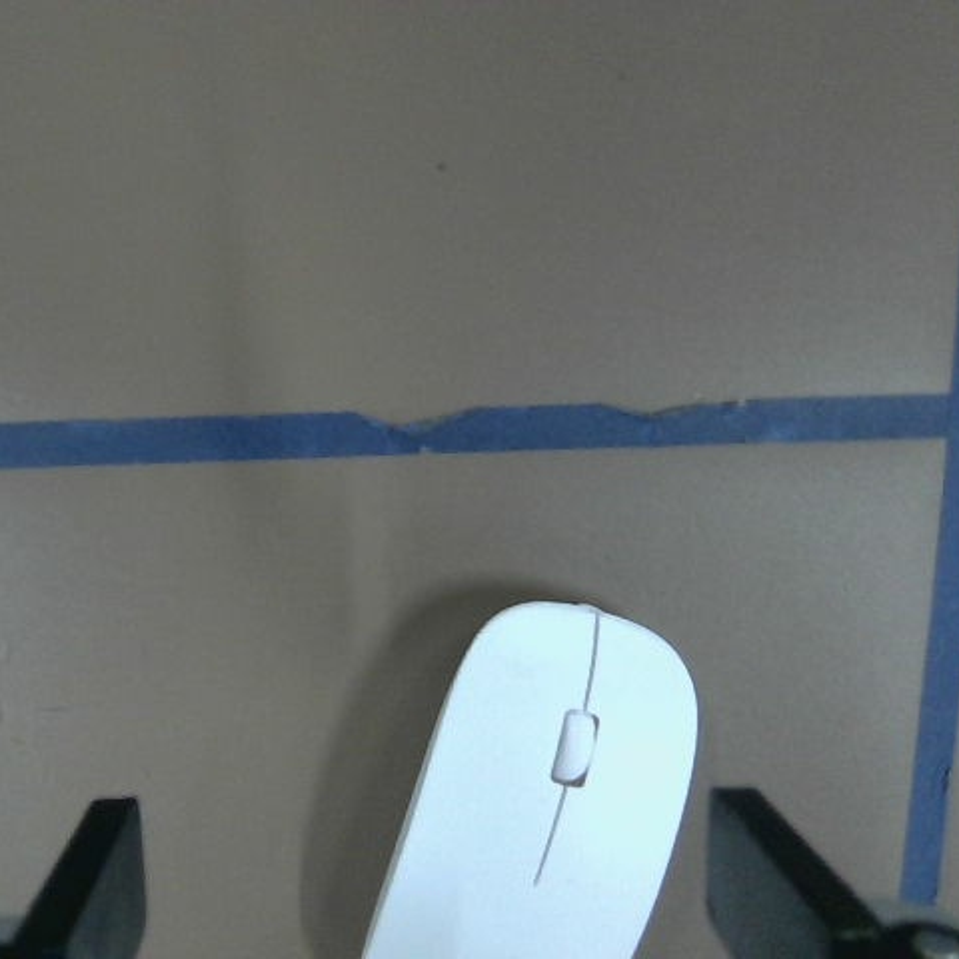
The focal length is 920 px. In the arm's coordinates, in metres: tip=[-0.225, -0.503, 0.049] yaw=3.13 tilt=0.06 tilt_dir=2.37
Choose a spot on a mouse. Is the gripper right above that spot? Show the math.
Mouse: pixel (534, 848)
Spot straight below the gripper: (393, 706)
Offset right in the image ≈ 0.027 m
Offset up in the image ≈ -0.024 m
Image right, in the arm's axes = (cos(yaw), sin(yaw)) = (cos(3.13), sin(3.13)) = (-1.000, 0.012)
Image up, in the arm's axes = (-sin(yaw), cos(yaw)) = (-0.012, -1.000)
Move = offset right * image right + offset up * image up = 0.027 * (-1.000, 0.012) + (-0.024) * (-0.012, -1.000) = (-0.027, 0.024) m
Target = tip + move = (-0.225, -0.503) + (-0.027, 0.024) = (-0.252, -0.479) m
Length of the move = sqrt((-0.027)^2 + 0.024^2) = 0.036 m
Lined up (within 0.02 m)? 0.036 >= 0.02, so no
